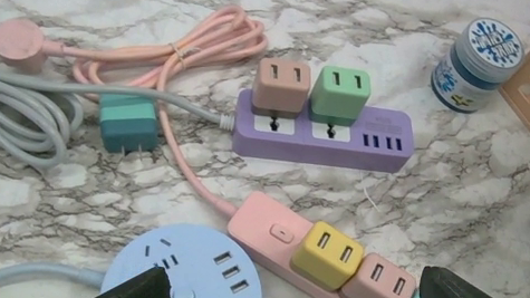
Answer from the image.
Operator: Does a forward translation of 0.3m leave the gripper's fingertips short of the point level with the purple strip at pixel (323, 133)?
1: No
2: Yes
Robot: 1
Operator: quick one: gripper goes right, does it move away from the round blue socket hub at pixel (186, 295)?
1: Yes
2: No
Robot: 1
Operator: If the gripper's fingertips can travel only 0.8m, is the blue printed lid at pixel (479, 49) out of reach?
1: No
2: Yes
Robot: 1
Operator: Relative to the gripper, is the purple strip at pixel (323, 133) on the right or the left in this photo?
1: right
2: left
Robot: 1
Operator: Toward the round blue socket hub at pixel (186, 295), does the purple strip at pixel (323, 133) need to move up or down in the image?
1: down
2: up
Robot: 1
